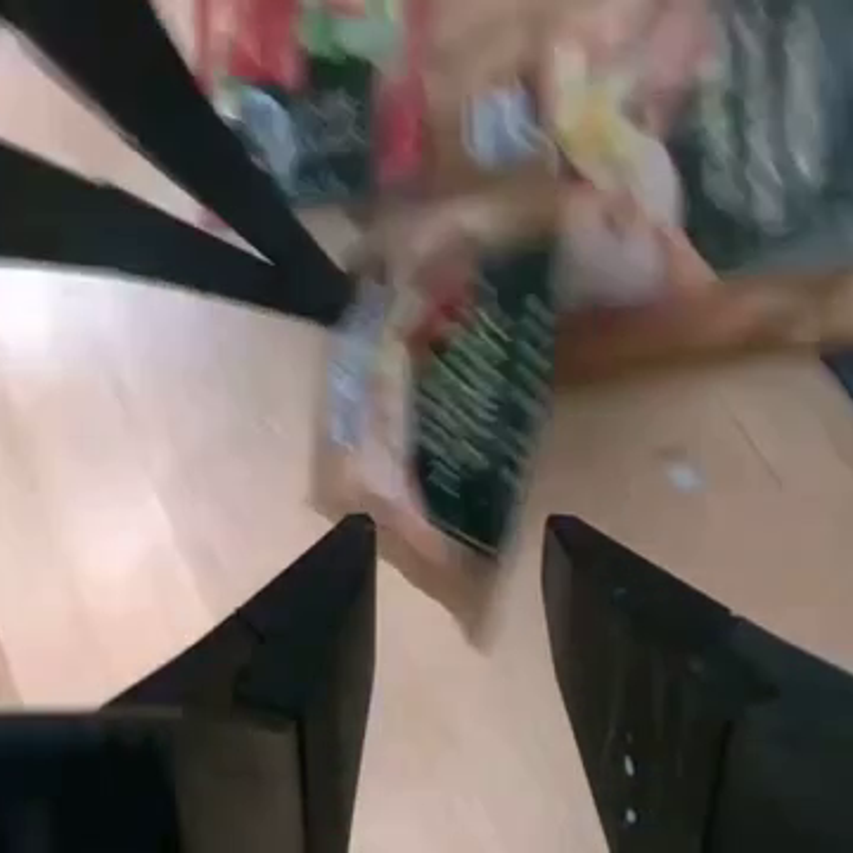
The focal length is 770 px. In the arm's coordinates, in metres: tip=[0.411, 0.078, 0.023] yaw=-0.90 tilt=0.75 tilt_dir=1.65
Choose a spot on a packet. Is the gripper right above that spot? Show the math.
Packet: at (451, 427)
Spot straight below the gripper: (502, 551)
Error right in the picture ≈ -0.009 m
Error up in the picture ≈ 0.018 m
Picture right, in the arm's axes = (cos(yaw), sin(yaw)) = (cos(-0.90), sin(-0.90)) = (0.622, -0.783)
Picture up, in the arm's axes = (-sin(yaw), cos(yaw)) = (0.783, 0.622)
Move = error right × picture right + error up × picture up = -0.009 × (0.622, -0.783) + 0.018 × (0.783, 0.622) = (0.008, 0.018) m
Target = tip + move = (0.411, 0.078) + (0.008, 0.018) = (0.419, 0.096) m
Distance to move = √(0.008² + 0.018²) = 0.01970 m
Lined up (within 0.02 m)? 0.01970 < 0.02, so yes
